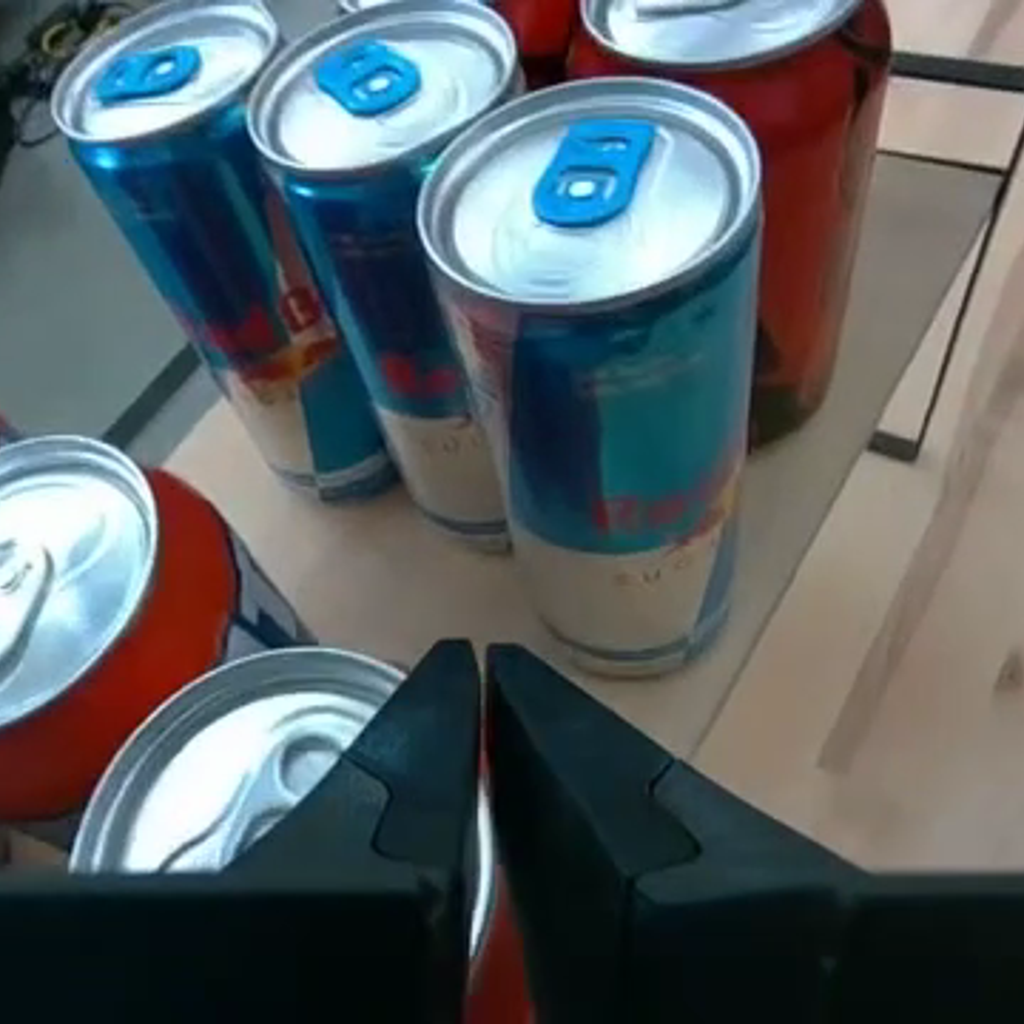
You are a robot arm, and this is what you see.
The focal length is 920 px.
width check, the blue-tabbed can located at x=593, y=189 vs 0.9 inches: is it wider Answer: Yes.
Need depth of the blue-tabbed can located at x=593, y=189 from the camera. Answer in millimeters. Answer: 141 millimeters.
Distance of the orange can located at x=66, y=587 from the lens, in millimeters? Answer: 143 millimeters.
